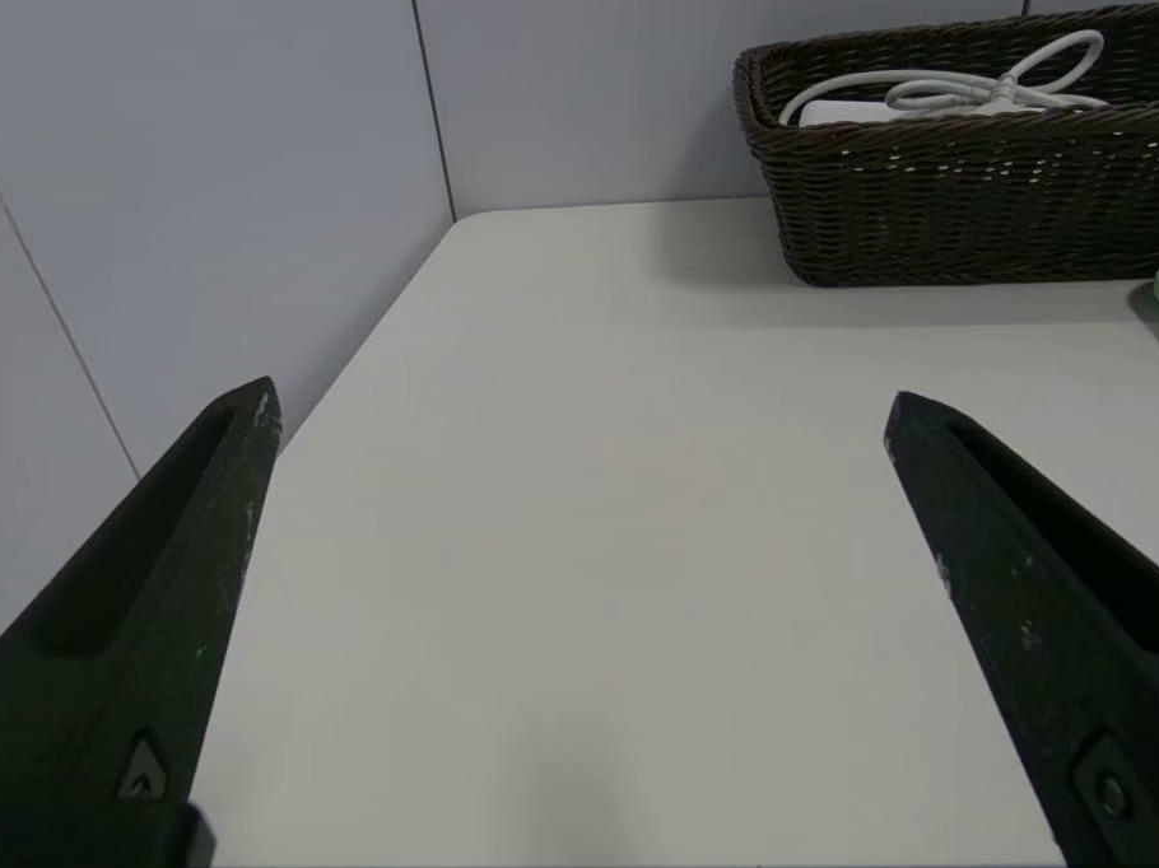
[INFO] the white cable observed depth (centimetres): 48.6
